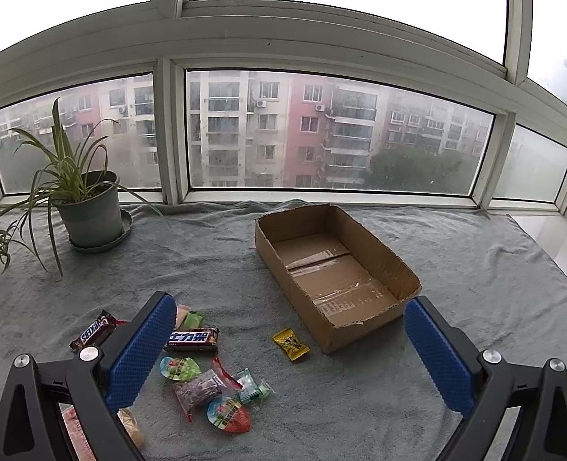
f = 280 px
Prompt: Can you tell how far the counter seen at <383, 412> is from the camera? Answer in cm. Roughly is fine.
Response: ~26 cm

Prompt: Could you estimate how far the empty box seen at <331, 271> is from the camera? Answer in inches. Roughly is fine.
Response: ~18 in

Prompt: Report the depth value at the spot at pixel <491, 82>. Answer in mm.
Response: ~467 mm

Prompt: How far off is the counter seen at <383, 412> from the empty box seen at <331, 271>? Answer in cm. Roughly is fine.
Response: ~26 cm

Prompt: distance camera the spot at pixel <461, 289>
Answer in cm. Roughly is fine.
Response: ~44 cm

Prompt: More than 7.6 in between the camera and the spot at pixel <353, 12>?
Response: yes

